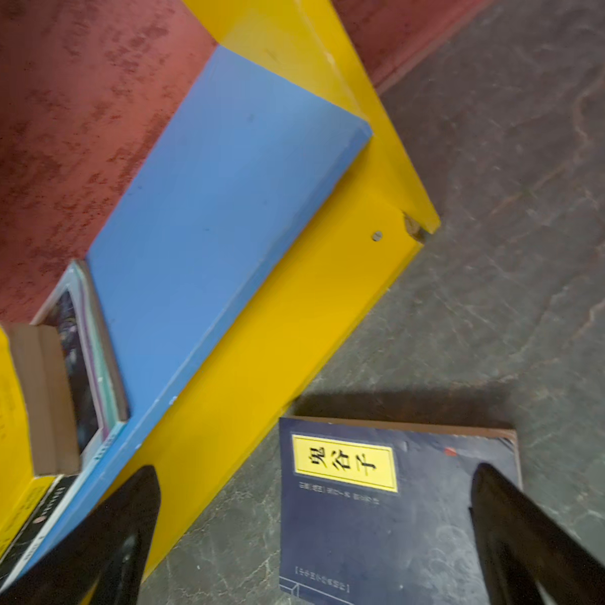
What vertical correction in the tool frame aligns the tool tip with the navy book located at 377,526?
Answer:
17.1 cm down.
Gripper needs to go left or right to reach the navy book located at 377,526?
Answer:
Right.
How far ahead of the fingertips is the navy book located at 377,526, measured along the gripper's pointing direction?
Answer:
9.2 cm.
